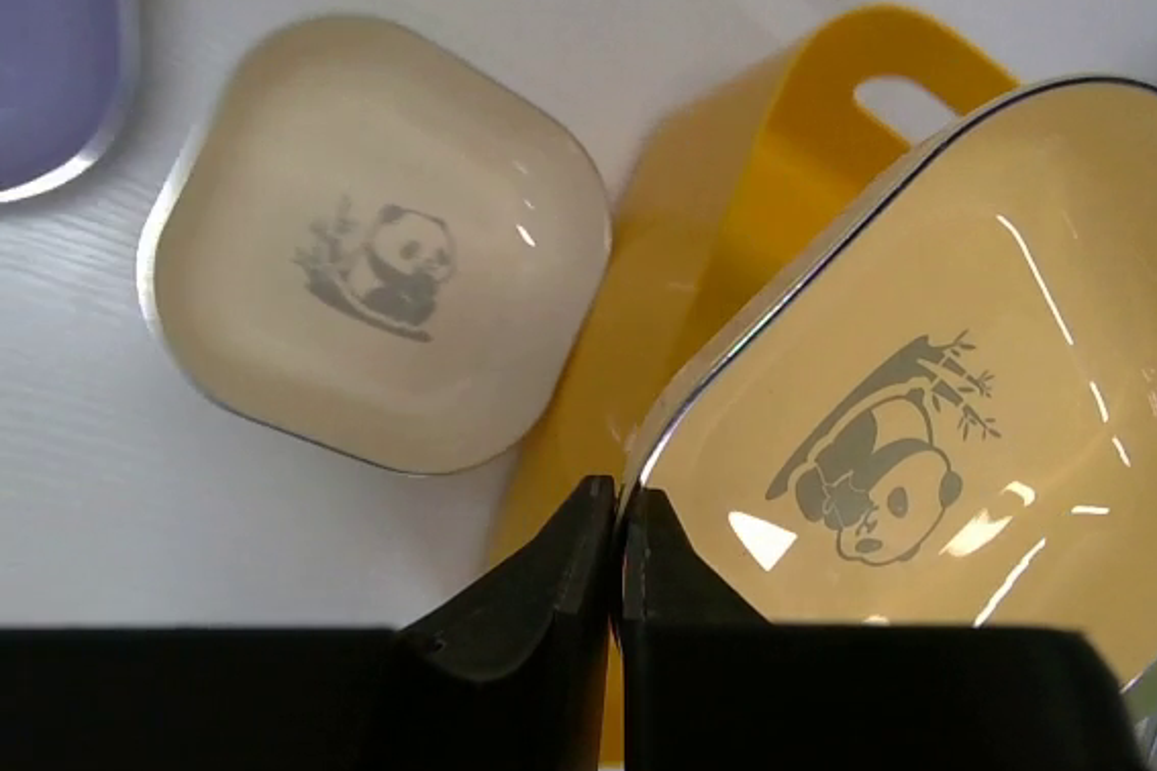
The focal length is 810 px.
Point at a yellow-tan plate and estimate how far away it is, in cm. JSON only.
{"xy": [374, 249], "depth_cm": 30.4}
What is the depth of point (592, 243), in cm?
31.8
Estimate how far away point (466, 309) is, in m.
0.324
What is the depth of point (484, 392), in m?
0.334
